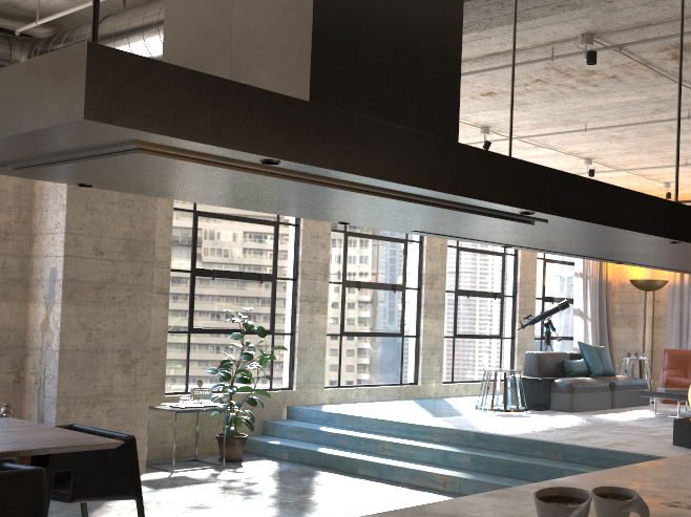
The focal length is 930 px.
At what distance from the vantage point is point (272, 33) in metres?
1.51

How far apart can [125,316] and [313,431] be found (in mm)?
2458

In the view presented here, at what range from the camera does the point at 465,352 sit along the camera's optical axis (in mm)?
13026

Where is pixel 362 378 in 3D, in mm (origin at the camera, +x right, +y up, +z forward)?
(216, -1485, 11496)

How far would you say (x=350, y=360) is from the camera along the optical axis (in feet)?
37.2

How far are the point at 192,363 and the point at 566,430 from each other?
3841mm

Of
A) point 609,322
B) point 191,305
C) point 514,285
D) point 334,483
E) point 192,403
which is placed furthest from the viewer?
point 609,322

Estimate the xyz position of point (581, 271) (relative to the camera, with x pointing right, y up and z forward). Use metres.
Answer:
(3.81, -0.20, 14.95)

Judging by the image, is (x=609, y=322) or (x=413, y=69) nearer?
(x=413, y=69)

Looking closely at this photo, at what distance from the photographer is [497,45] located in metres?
7.33

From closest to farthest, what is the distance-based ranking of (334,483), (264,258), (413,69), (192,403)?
(413,69) → (334,483) → (192,403) → (264,258)

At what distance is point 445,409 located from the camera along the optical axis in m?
10.8

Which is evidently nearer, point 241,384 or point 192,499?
point 192,499

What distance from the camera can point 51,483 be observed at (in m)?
5.09

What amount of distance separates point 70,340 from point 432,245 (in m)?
5.72

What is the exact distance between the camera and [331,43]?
57.9 inches

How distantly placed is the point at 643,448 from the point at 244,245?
466cm

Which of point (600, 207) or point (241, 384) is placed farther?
point (241, 384)

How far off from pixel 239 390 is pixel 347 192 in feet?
26.2

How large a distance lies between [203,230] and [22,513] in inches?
228

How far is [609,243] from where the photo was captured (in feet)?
7.81

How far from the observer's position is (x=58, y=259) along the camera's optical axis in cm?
798

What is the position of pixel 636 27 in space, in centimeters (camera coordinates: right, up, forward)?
(208, 165, 666)
